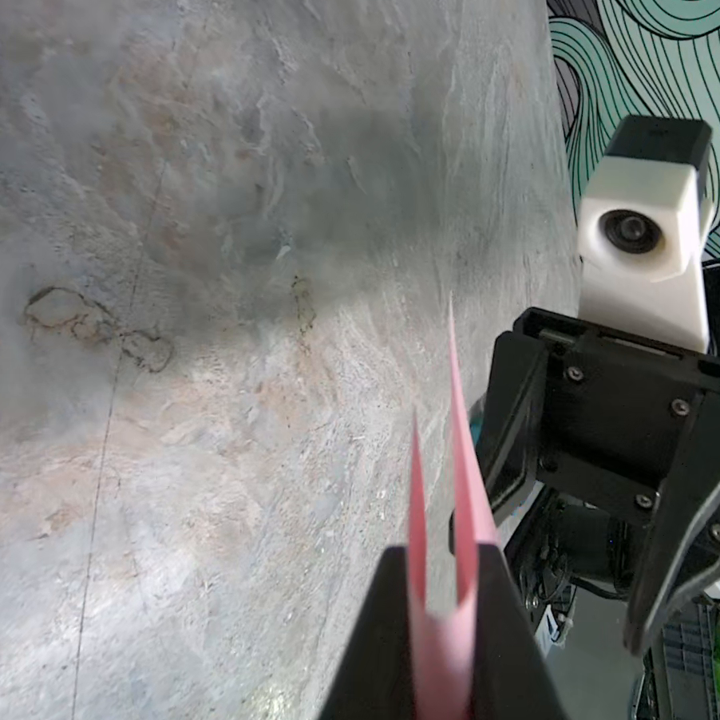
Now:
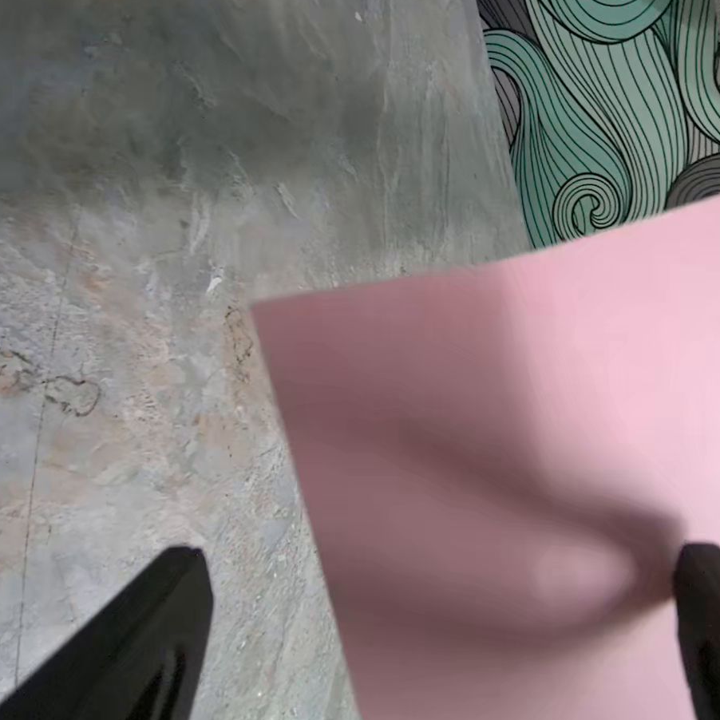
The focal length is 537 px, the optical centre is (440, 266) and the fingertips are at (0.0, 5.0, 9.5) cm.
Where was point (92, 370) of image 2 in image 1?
[167, 328]
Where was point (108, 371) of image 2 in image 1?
[181, 330]
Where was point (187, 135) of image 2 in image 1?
[266, 98]
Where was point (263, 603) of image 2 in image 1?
[310, 577]
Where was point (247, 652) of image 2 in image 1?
[292, 625]
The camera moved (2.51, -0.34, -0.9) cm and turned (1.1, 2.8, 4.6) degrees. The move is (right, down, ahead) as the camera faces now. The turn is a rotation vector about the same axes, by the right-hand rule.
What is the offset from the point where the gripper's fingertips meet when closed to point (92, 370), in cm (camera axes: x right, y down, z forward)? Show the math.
Same point in image 1: (167, 328)
Lens distortion: small
Without the rotation = (167, 328) rotated by (-1.1, -2.8, -4.6) degrees = (139, 364)
Disparity in x = 139 - 92 = 47 px
Pixels from centre = 139 - 440 = -301 px
Depth = (focal length * move right - pixels from centre * move ahead) / disparity = (537 * 2.51 - (-301) * (-0.9)) / 47 = (1347.87 - 270.9) / 47 = 1076.97 / 47 = 22.9 cm
Right of the camera ~ -14.8 cm
Down from the camera ~ 4.2 cm
Offset = (right, down, depth) - fingertips = (-14.8, 4.2, 22.9) - (0.0, 5.0, 9.5) = (-14.8, -0.8, 13.4) cm
Is that point where the fingertips would close? no
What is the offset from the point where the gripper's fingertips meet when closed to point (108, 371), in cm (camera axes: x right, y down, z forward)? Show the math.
Same point in image 1: (181, 330)
Lens distortion: small
Without the rotation = (181, 330) rotated by (-1.1, -2.8, -4.6) degrees = (154, 364)
Disparity in x = 154 - 108 = 46 px
Pixels from centre = 154 - 440 = -286 px
Depth = (focal length * move right - pixels from centre * move ahead) / disparity = (537 * 2.51 - (-286) * (-0.9)) / 46 = (1347.87 - 257.4) / 46 = 1090.47 / 46 = 23.7 cm
Right of the camera ~ -14.7 cm
Down from the camera ~ 4.3 cm
Offset = (right, down, depth) - fingertips = (-14.7, 4.3, 23.7) - (0.0, 5.0, 9.5) = (-14.7, -0.7, 14.2) cm
Is that point where the fingertips would close? no
